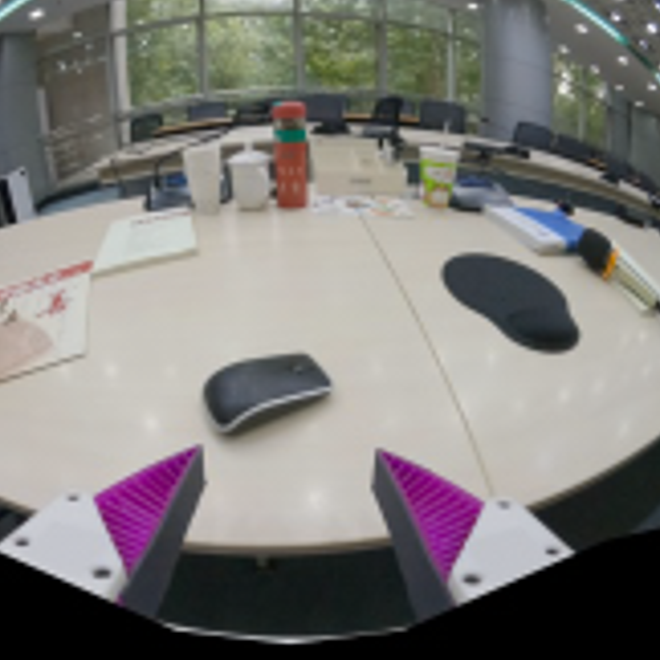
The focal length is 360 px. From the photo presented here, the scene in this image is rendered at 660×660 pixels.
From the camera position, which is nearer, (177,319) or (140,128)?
(177,319)

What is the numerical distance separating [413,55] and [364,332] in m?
5.92

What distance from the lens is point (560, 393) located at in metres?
0.31

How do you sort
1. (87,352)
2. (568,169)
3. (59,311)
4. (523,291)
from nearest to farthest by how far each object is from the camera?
(87,352) < (59,311) < (523,291) < (568,169)

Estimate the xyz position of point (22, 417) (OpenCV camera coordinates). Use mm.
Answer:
(-304, 93, 248)

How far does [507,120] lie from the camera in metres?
3.30

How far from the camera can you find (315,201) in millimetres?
744

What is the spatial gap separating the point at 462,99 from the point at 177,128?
4.58 metres

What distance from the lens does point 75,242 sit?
0.59 meters

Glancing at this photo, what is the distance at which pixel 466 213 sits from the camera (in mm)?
737

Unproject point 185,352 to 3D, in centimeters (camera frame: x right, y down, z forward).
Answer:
(-14.8, 2.4, 34.6)

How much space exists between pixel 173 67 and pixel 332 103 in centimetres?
331.4

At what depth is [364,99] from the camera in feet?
15.28

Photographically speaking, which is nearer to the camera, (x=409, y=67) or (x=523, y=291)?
(x=523, y=291)

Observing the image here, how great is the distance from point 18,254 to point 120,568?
862 mm

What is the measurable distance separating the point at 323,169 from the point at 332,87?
16.164 ft

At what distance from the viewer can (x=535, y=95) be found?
9.633 ft

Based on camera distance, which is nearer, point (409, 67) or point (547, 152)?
point (547, 152)

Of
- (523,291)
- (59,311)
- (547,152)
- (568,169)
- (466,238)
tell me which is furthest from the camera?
(547,152)

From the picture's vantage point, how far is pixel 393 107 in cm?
267.2

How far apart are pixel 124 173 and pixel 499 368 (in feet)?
6.54

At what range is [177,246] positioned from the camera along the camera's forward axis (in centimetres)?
52.8

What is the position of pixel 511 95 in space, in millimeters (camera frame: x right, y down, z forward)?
(2251, -2701, 3081)
